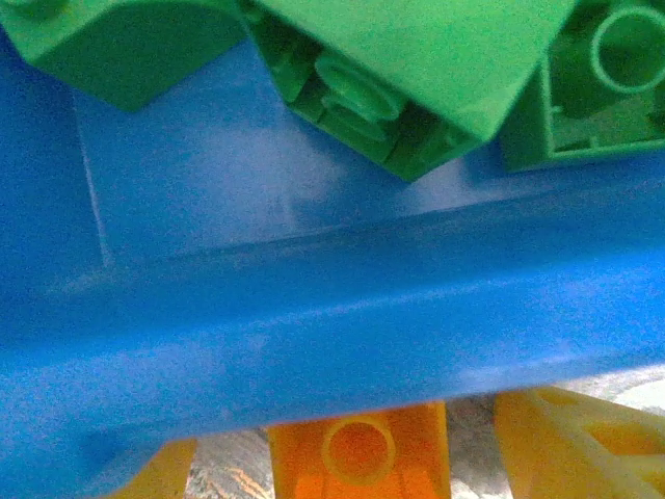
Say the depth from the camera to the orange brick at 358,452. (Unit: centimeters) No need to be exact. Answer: 8 centimeters.
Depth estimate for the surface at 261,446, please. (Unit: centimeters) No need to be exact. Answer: 10 centimeters.
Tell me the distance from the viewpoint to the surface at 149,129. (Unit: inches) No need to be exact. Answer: 3 inches.
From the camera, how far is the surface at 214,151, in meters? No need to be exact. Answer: 0.09 meters.
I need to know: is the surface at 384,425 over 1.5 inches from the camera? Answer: Yep.
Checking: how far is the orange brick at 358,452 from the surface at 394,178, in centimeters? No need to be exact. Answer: 6 centimeters.
